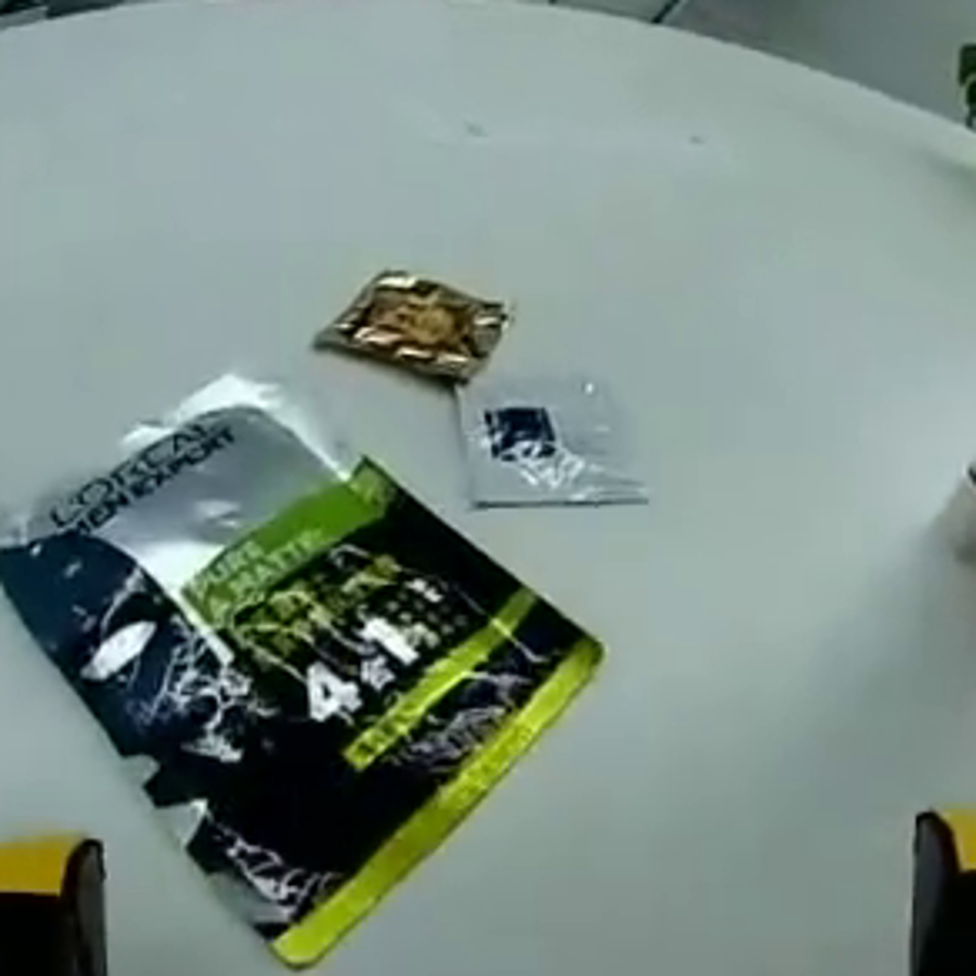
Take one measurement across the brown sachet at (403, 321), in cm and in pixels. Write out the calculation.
True size: about 6.3 cm
Edge pixels: (347, 305), (492, 348)
Size in the image = sqrt((492 - 347)^2 + (348 - 305)^2) = 151 px
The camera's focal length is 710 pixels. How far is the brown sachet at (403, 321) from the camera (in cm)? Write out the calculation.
Depth = focal length * true size / size in the image = 710 * 6.3 / 151 = 29.6 cm
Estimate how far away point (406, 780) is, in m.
0.163
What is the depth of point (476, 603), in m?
0.200
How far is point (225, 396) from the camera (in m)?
0.236
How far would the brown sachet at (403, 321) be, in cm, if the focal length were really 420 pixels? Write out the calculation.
Depth = focal length * true size / size in the image = 420 * 6.3 / 151 = 17.5 cm
